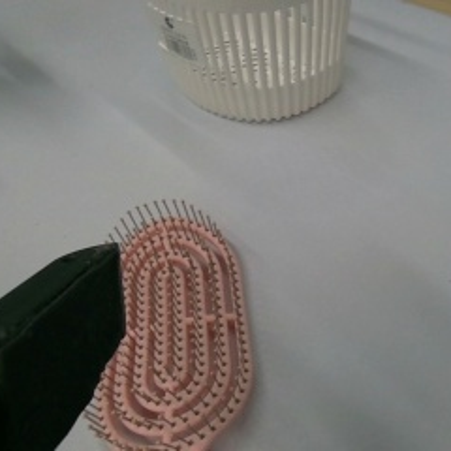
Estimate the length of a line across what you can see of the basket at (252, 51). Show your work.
Physical span: about 12.5 cm
Edges: (166, 61), (341, 61)
Span in pixels = 341 - 166 = 175 px
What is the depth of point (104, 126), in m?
0.312
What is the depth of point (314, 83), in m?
0.283
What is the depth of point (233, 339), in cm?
19.9
